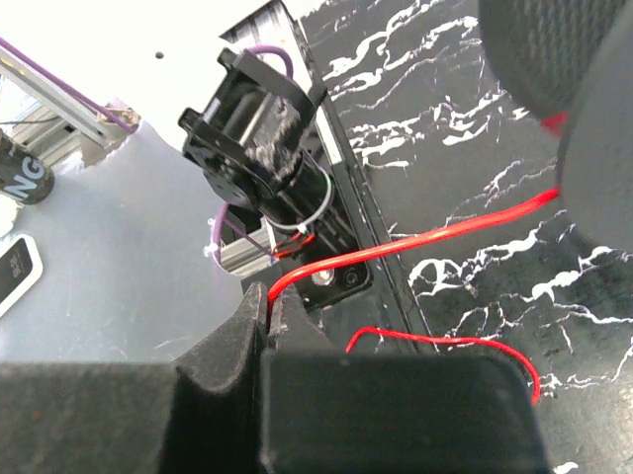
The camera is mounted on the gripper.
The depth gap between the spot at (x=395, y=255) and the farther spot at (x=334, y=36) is 14.4 centimetres.
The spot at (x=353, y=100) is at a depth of 41.9 centimetres.
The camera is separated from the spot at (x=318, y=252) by 35.6 centimetres.
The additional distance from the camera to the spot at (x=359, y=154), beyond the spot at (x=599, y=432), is 15.4 centimetres.
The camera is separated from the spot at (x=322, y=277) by 34.1 centimetres.
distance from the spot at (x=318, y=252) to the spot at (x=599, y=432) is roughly 21.4 centimetres
